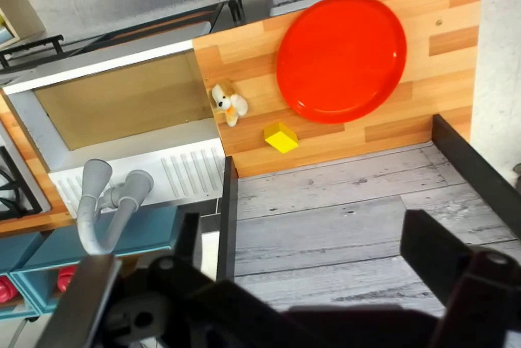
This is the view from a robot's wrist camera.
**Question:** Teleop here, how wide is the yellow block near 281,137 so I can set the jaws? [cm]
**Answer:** 3.8

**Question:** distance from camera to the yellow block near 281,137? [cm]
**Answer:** 56.8

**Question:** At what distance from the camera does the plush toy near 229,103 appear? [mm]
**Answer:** 539

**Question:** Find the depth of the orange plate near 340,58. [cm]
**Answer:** 53.1

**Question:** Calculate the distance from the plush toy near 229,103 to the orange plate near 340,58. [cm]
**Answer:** 17.1

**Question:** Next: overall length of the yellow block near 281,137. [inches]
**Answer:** 2.2

